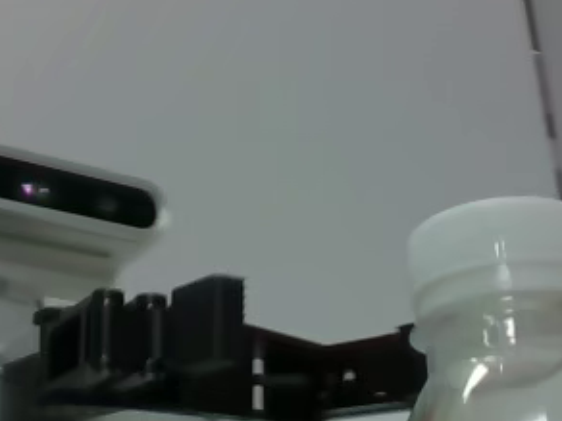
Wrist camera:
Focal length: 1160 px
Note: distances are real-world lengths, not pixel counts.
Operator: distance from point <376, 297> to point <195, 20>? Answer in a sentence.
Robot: They're about 24.3 cm apart.
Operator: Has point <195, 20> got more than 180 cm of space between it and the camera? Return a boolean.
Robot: False
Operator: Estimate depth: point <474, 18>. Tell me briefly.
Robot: About 86.3 cm from the camera.
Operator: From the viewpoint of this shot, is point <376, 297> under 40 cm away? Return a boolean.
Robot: False
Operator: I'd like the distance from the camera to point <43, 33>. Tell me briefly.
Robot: Estimated at 79.7 cm.
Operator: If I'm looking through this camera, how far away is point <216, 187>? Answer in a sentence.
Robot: The camera is 83.8 cm from point <216, 187>.
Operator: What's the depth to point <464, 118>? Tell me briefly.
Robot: Around 87.2 cm.
